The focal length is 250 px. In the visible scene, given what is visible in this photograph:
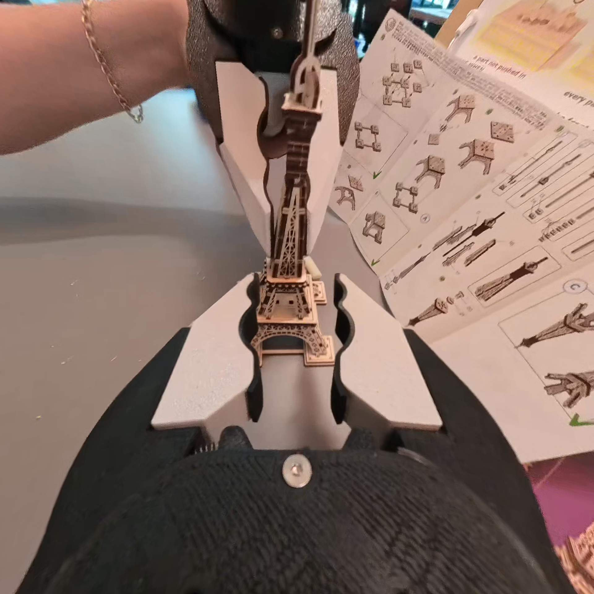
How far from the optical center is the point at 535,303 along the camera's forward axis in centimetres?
16.4

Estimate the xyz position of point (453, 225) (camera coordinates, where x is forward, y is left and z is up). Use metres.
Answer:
(0.206, -0.129, 0.059)

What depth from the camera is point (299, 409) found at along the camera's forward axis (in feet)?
0.590

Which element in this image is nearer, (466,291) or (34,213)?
(466,291)

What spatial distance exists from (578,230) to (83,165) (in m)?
0.518

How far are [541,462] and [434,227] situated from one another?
0.179 m

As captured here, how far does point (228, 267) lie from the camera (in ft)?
0.830

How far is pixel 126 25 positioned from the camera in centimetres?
17.6

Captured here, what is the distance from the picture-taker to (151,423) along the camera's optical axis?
6.2 centimetres

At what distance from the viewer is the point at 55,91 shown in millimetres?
190

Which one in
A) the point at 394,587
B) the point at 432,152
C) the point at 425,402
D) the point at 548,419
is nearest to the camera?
the point at 394,587

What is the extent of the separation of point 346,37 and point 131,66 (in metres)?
0.166

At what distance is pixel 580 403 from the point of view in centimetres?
13.2

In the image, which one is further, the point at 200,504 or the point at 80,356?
the point at 80,356

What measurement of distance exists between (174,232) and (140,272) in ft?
0.206

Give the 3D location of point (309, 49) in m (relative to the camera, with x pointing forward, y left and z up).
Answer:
(0.082, -0.004, 0.081)

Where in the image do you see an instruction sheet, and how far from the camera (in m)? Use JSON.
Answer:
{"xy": [466, 192], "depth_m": 0.201}

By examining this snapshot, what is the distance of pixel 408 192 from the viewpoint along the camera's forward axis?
0.237 meters
